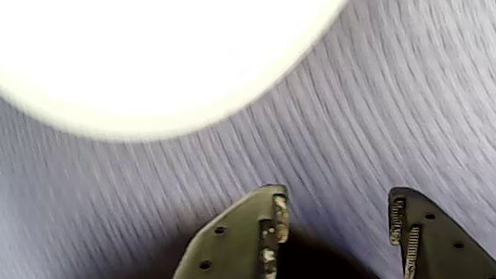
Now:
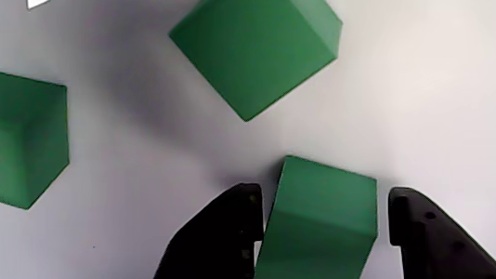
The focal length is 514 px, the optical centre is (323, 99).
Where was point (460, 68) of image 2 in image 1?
out of view
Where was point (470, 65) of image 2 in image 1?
out of view
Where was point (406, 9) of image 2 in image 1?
out of view
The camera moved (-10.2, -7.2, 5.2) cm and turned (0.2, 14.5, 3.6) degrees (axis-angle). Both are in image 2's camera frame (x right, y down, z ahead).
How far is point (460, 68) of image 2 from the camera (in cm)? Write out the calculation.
Same point in image 1: out of view, so can't triangulate
Depth by eye ≈ 9.8 cm
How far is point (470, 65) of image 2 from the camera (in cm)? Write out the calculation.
Same point in image 1: out of view, so can't triangulate
Depth by eye ≈ 9.8 cm
